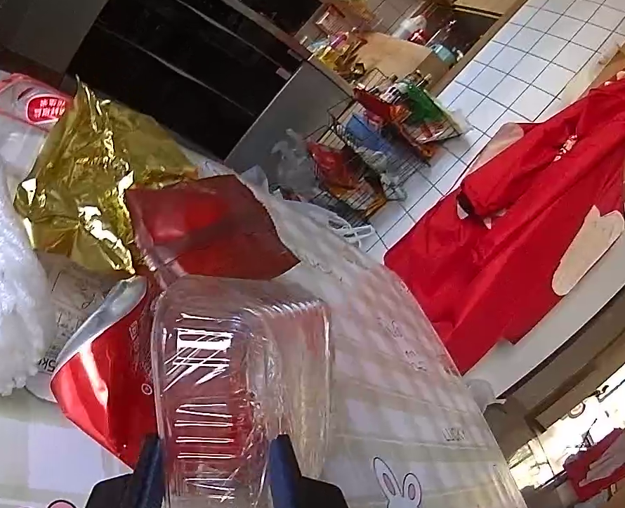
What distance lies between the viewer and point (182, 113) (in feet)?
6.357

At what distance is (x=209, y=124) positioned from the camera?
2.004m

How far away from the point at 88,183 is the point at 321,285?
34.8cm

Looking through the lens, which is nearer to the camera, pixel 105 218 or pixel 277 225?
pixel 105 218

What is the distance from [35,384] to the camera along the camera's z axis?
15.7cm

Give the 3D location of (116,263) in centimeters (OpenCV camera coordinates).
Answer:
(-9.8, 0.3, 20.3)

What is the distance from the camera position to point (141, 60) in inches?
68.25

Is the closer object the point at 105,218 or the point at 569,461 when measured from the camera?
the point at 105,218

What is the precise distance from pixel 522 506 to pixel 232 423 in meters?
0.669

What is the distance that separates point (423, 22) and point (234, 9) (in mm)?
1049

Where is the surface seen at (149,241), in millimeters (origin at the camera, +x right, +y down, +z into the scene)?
(-83, -8, 211)

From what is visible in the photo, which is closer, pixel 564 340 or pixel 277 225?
pixel 277 225

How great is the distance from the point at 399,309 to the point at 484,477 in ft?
1.056

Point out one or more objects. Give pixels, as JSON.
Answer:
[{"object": "clear box", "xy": [238, 400]}]

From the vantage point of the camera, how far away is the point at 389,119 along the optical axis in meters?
1.547

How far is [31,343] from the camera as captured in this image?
0.420ft

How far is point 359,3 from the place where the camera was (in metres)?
2.207

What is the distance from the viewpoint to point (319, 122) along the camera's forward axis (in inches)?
81.25
